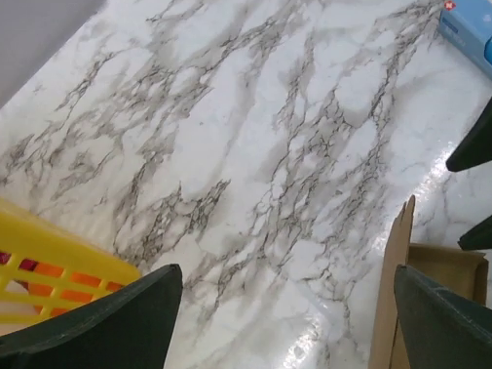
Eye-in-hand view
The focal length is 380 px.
Q1. What advance is still needed to bring the fingertips level with the thin brown cardboard paper box at (x=457, y=269)?
A1. 0.11 m

Q2. How much do the fingers need to go left or right to get in line with the thin brown cardboard paper box at (x=457, y=269)?
A2. right 0.15 m

